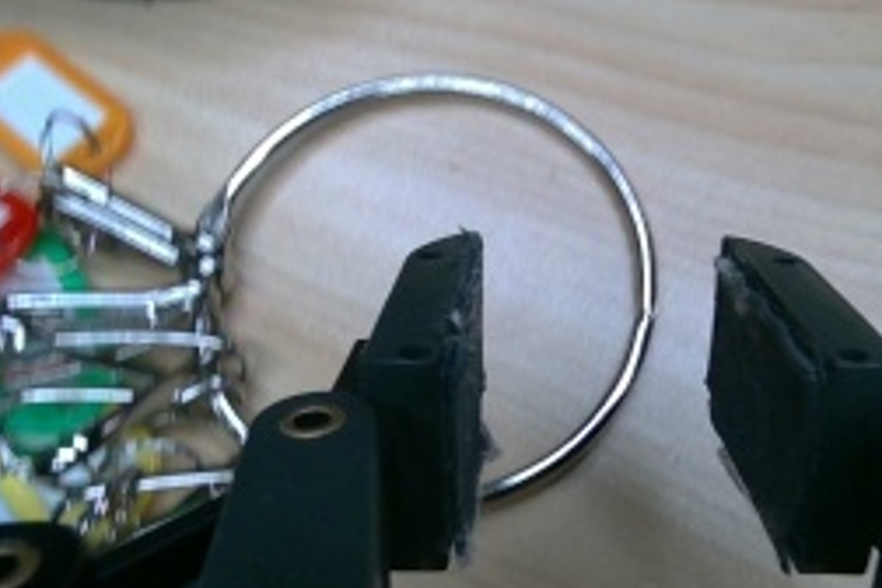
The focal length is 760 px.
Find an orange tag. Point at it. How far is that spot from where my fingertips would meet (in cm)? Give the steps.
Where the fingertips would meet: pixel (597, 316), depth ≈ 11.2 cm
Orange tag: pixel (36, 106), depth ≈ 15.5 cm
Ahead = object depth - fingertip depth = 15.5 - 11.2 = 4.3 cm
Right of the fingertips ≈ -11.2 cm
Down from the fingertips ≈ -4.1 cm
Distance = √(ahead² + right² + down²) = √(4.3² + (-11.2)² + (-4.1)²) = 12.7 cm
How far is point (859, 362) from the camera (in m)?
0.073
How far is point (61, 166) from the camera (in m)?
0.143
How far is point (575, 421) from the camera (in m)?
0.134
